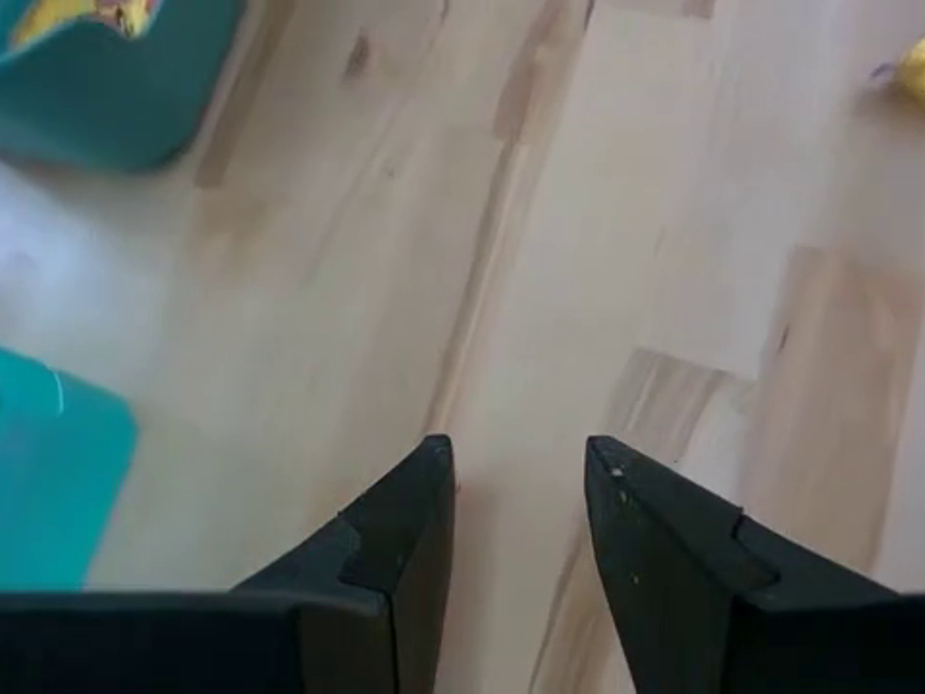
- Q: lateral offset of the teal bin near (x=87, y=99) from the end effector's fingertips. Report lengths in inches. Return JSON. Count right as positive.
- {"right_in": -5.1}
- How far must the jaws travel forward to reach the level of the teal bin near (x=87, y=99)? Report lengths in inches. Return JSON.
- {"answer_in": 4.4}
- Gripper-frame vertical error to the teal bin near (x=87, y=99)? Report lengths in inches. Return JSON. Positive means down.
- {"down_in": -2.5}
